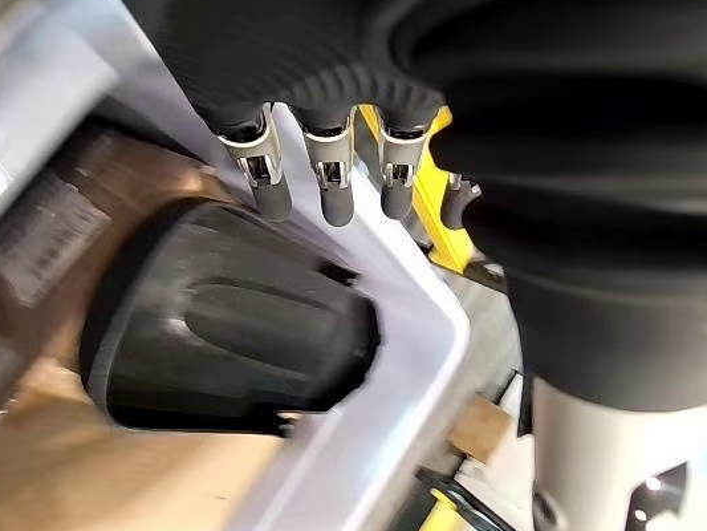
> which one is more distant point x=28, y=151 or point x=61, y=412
Point x=61, y=412
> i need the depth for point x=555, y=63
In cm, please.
Approx. 4.9 centimetres
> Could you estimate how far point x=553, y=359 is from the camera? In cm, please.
Approx. 6.1 centimetres
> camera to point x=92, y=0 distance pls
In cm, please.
Approx. 14.8 centimetres
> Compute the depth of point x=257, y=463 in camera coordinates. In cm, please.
Approx. 41.3 centimetres
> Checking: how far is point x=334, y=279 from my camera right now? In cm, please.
Approx. 39.5 centimetres
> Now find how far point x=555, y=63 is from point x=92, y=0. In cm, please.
Approx. 16.2 centimetres
